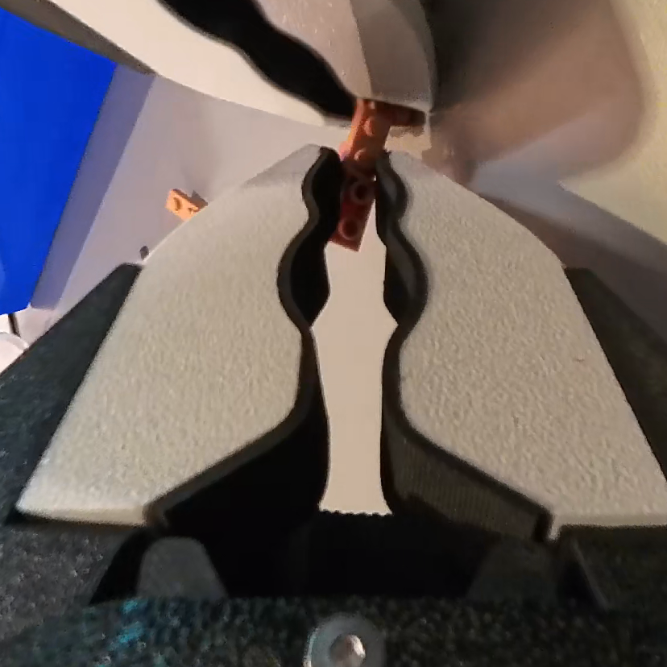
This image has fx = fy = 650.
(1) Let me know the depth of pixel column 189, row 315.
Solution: It's 8.7 centimeters away.
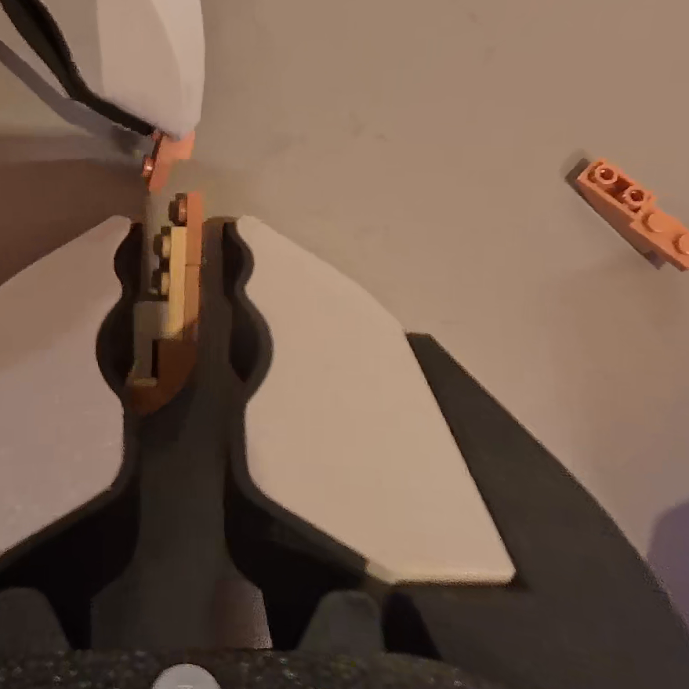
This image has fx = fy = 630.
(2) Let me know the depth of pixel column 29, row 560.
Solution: It's 6.2 centimeters away.
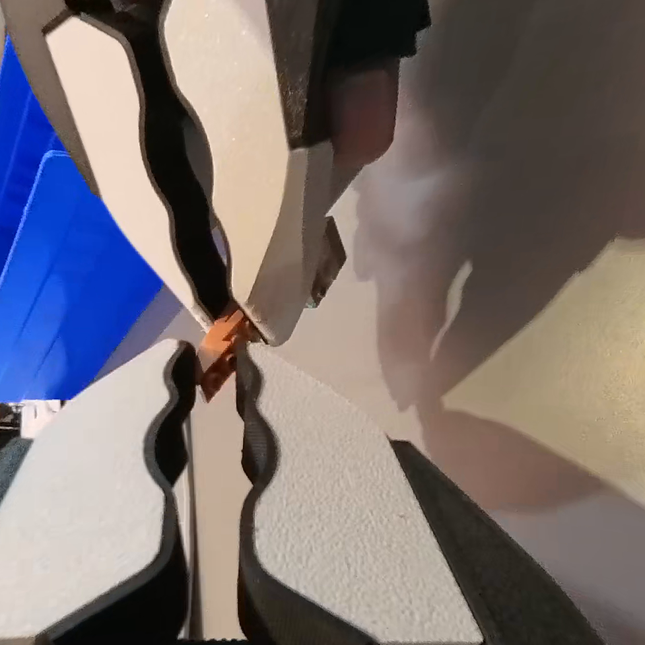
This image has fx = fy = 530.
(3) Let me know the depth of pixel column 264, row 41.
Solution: It's 11.2 centimeters away.
